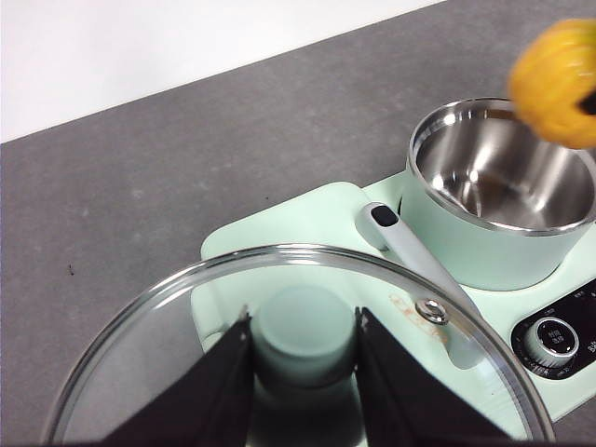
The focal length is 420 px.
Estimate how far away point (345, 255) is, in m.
0.18
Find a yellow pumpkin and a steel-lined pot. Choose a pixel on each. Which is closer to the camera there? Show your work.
Yellow pumpkin: at (553, 74), depth ≈ 27.1 cm
Steel-lined pot: at (499, 200), depth ≈ 43.0 cm
Compare the depths: 27.1 < 43.0
Closer to the camera: yellow pumpkin
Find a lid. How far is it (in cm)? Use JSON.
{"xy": [158, 337], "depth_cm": 16.5}
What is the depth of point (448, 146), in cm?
41.0
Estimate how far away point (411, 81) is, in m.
0.66
